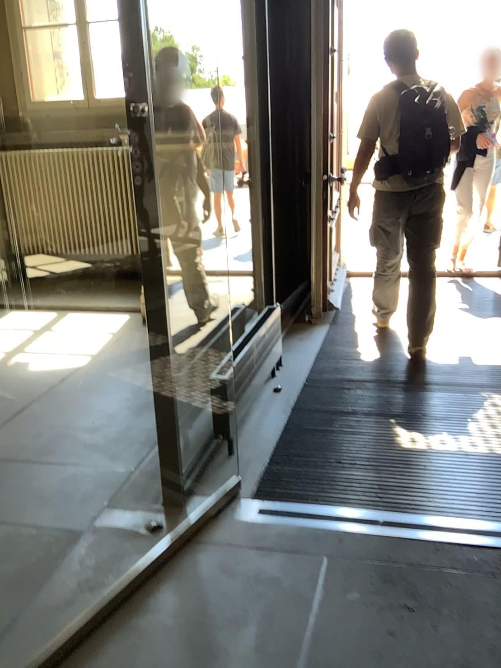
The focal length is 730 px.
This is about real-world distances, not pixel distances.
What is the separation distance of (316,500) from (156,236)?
3.84 feet

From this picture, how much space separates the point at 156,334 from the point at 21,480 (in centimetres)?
100

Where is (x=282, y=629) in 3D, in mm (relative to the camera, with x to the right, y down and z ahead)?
(92, 852, 2070)

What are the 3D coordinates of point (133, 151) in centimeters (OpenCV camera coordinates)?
(-38, -59, 238)

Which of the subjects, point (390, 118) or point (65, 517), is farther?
point (390, 118)

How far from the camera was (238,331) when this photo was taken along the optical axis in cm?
348

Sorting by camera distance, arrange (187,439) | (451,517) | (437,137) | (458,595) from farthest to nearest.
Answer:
(437,137)
(187,439)
(451,517)
(458,595)

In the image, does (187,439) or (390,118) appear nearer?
(187,439)

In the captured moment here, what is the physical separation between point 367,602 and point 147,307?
1.21 m

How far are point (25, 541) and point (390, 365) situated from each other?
232cm

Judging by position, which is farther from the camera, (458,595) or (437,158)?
(437,158)

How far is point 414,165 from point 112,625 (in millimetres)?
2928

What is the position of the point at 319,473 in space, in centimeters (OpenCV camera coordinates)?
(29, 58, 300)

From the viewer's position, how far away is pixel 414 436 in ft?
10.8

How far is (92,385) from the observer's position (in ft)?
13.2

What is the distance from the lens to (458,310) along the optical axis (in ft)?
16.5

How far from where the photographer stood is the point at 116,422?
3.58 metres

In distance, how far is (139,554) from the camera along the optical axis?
2.48 metres

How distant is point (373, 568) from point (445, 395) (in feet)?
5.07

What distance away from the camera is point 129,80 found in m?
2.36

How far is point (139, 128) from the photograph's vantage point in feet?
7.68

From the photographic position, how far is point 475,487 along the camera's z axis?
283cm

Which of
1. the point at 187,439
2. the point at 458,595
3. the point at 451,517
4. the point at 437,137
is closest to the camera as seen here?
the point at 458,595
